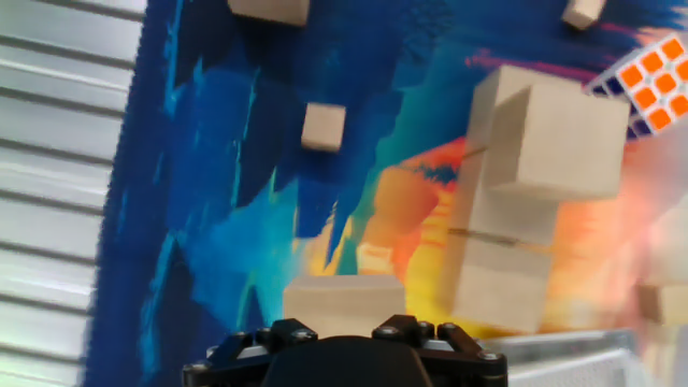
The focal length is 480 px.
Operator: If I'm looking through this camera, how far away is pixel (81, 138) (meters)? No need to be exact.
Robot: 0.39 m.
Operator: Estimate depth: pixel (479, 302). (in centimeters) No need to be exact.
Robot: 34 cm.
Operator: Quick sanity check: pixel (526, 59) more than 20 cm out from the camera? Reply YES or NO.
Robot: YES.
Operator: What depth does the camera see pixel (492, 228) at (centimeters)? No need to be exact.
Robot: 34 cm.
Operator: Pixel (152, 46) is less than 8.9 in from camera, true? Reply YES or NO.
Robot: NO.
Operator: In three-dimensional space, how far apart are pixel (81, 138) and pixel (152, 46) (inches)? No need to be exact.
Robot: 4 in.
